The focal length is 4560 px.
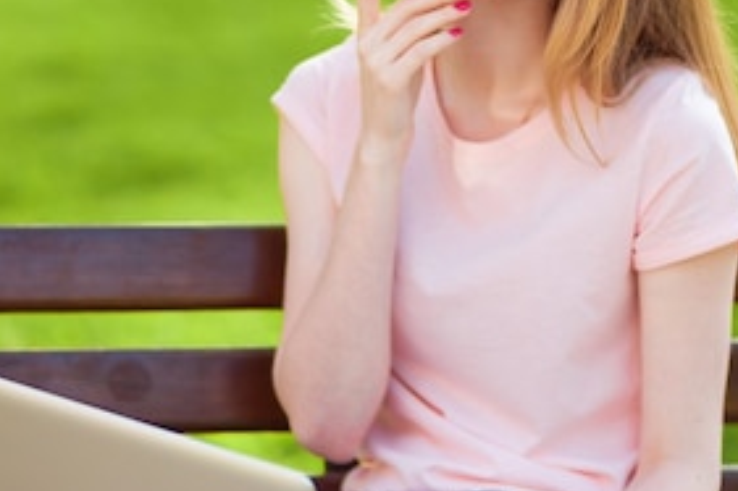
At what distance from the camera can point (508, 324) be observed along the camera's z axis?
5.31m

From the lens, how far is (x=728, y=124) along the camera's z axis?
544 cm

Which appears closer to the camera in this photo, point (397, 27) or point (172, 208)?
point (397, 27)

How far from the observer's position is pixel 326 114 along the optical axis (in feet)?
18.2

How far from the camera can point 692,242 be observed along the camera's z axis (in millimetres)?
5134

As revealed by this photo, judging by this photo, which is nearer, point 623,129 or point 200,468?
point 200,468

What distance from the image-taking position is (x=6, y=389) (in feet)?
14.2

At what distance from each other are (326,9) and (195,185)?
236 cm

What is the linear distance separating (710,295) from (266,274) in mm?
889

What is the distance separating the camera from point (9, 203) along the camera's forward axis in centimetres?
1232

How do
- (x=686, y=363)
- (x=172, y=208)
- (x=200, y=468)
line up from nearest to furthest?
1. (x=200, y=468)
2. (x=686, y=363)
3. (x=172, y=208)

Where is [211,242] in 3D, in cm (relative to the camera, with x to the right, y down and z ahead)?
(-20, 0, 588)

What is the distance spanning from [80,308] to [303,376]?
532mm

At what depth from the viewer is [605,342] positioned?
5.32m

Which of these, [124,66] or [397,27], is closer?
[397,27]

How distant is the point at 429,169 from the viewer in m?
5.52

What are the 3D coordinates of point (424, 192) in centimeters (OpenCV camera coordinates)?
(7, -6, 549)

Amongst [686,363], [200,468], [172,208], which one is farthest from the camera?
[172,208]

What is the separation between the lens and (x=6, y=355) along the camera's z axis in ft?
19.3

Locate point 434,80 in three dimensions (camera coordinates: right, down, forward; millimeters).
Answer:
(81, -205, 5649)

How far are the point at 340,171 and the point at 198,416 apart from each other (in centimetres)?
52

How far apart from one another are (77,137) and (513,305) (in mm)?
8038

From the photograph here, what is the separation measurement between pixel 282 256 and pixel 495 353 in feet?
2.15
